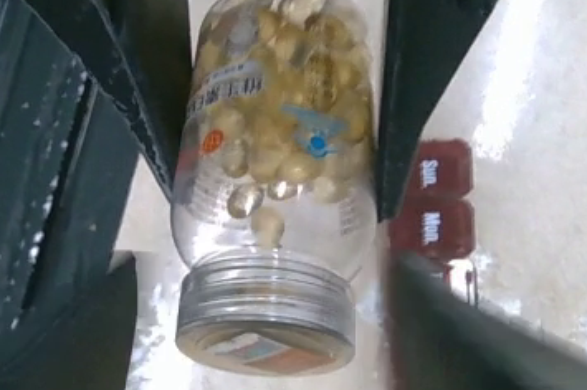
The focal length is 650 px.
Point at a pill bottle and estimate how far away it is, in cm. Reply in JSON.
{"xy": [275, 205], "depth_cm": 14.3}
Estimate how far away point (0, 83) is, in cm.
36.4
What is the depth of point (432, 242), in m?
0.305
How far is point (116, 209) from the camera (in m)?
0.354
